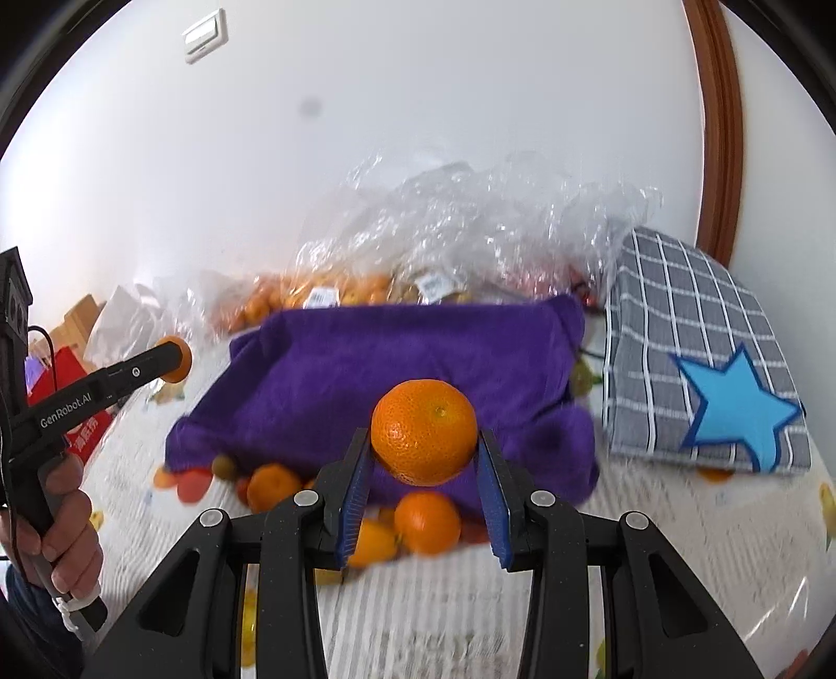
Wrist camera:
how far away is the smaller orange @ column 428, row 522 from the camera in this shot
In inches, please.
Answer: 6.3 inches
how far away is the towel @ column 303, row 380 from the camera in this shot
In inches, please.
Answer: 12.6 inches
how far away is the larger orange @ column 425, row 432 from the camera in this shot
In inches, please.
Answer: 4.1 inches
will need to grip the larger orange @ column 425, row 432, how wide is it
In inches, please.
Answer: 1.5 inches
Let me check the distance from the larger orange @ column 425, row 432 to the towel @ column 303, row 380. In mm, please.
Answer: 248 millimetres
